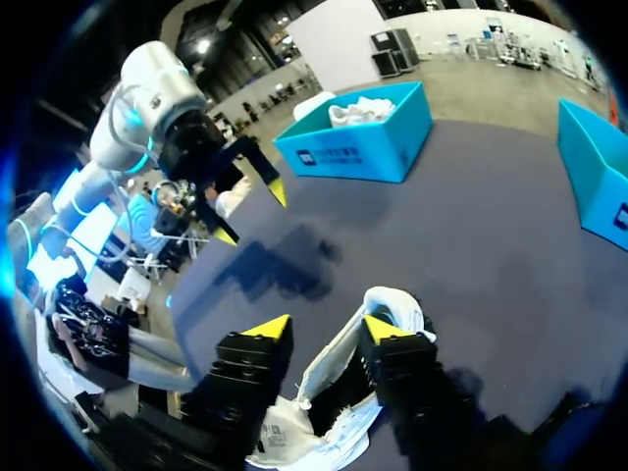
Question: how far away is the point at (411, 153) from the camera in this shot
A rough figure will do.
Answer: About 41 centimeters.

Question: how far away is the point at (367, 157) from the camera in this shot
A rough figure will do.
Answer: About 40 centimeters.

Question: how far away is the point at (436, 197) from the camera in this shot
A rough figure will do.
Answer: About 34 centimeters.

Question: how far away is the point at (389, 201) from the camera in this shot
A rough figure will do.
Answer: About 39 centimeters.

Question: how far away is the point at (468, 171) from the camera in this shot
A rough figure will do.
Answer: About 34 centimeters.

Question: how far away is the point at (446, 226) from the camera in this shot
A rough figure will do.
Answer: About 30 centimeters.

